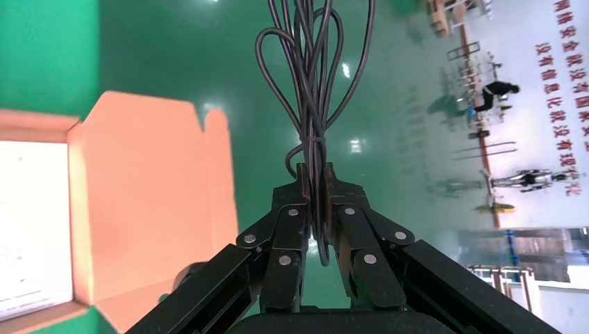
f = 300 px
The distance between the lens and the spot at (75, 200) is 16.0 in.
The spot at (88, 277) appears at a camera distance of 15.3 in.
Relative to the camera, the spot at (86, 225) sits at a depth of 15.6 in.
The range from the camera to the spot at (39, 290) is 14.7 in.
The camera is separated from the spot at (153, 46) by 20.9 in.
